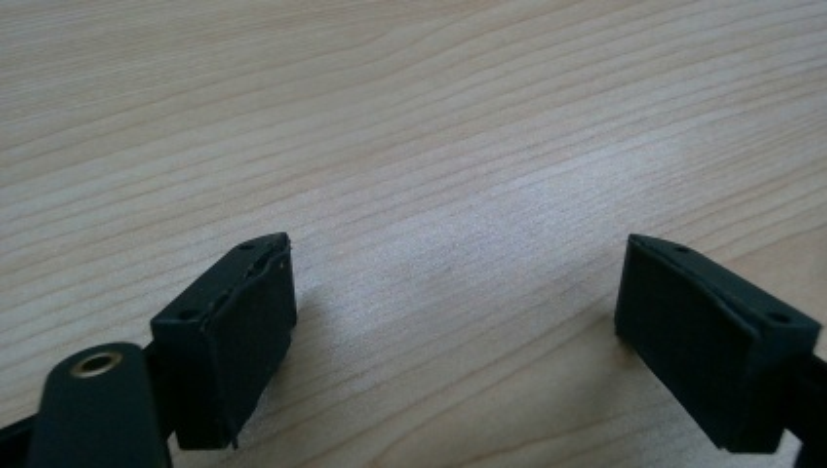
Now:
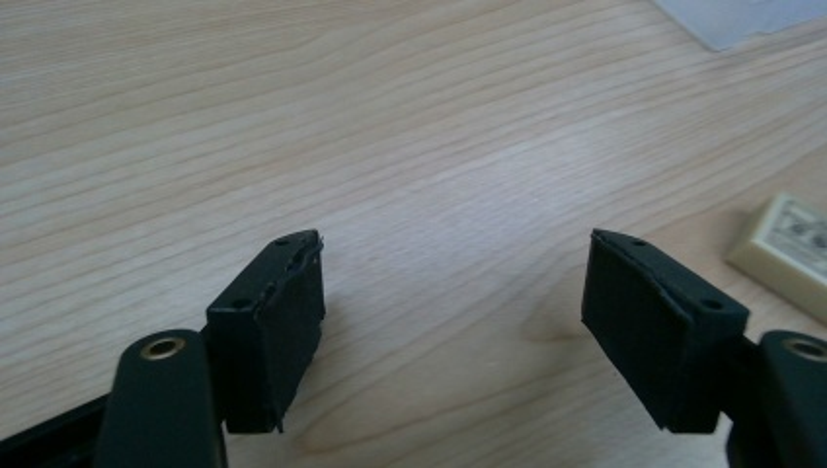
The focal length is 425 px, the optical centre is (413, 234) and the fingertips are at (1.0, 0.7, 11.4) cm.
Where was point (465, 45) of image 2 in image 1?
[539, 43]
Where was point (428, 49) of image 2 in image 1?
[500, 47]
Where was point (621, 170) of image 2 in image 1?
[718, 179]
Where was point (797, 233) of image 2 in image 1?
out of view
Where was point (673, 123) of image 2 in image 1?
[776, 128]
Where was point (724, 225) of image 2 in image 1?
out of view
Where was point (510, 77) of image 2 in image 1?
[589, 76]
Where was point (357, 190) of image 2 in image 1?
[429, 195]
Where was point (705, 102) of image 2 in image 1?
[813, 104]
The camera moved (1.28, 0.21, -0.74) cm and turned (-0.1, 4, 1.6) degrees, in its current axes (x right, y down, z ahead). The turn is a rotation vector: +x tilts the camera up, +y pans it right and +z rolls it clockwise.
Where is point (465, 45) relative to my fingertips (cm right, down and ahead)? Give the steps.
In image 1: (539, 43)
Lens distortion: small
Without the rotation = (539, 43) rotated by (0.1, -4, -1.6) degrees = (502, 42)
Disparity in x = 502 − 465 = 37 px
Pixels from centre = 502 − 413 = 89 px
Depth = (focal length × move right − pixels from centre × move ahead) ÷ disparity = (425 × 1.28 − 89 × (-0.74)) ÷ 37 = (544 − (-65.86)) ÷ 37 = 609.86 ÷ 37 = 16.5 cm
Right of the camera = (x − centre x) × depth ÷ focal length = (465 − 413) × 16.5 ÷ 425 = 2.0 cm
Down from the camera = (y − centre y) × depth ÷ focal length = (45 − 234) × 16.5 ÷ 425 = -7.3 cm
From the fingertips = (right, down, depth) − fingertips = (2.0, -7.3, 16.5) − (1.0, 0.7, 11.4) = (1.0, -8.0, 5.1) cm
Would closing now pinch that exact spot? no
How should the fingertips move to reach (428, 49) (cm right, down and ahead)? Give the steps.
In image 1: (500, 47)
Lens distortion: small
Without the rotation = (500, 47) rotated by (0.1, -4, -1.6) degrees = (464, 46)
Disparity in x = 464 − 428 = 36 px
Pixels from centre = 464 − 413 = 51 px
Depth = (focal length × move right − pixels from centre × move ahead) ÷ disparity = (425 × 1.28 − 51 × (-0.74)) ÷ 36 = (544 − (-37.74)) ÷ 36 = 581.74 ÷ 36 = 16.2 cm
Right of the camera = (x − centre x) × depth ÷ focal length = (428 − 413) × 16.2 ÷ 425 = 0.6 cm
Down from the camera = (y − centre y) × depth ÷ focal length = (49 − 234) × 16.2 ÷ 425 = -7.1 cm
From the fingertips = (right, down, depth) − fingertips = (0.6, -7.1, 16.2) − (1.0, 0.7, 11.4) = (-0.4, -7.8, 4.8) cm
Would closing now pinch that exact spot? no
